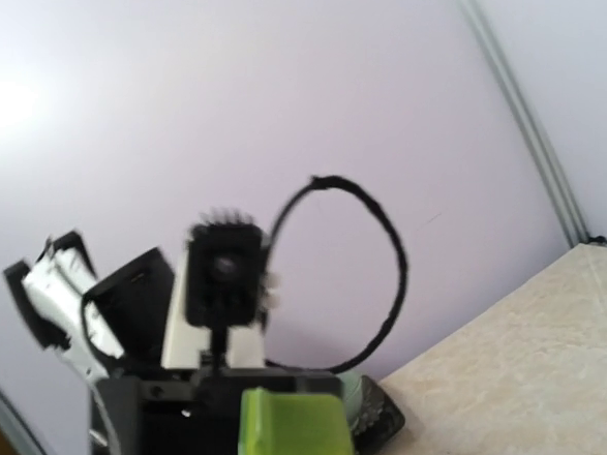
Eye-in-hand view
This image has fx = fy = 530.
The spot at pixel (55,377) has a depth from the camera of 777 mm.
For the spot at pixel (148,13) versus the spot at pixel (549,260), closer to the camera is the spot at pixel (148,13).
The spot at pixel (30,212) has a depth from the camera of 757 mm.
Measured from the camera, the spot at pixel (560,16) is 709 mm away.
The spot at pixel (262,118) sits 822 mm from the camera.
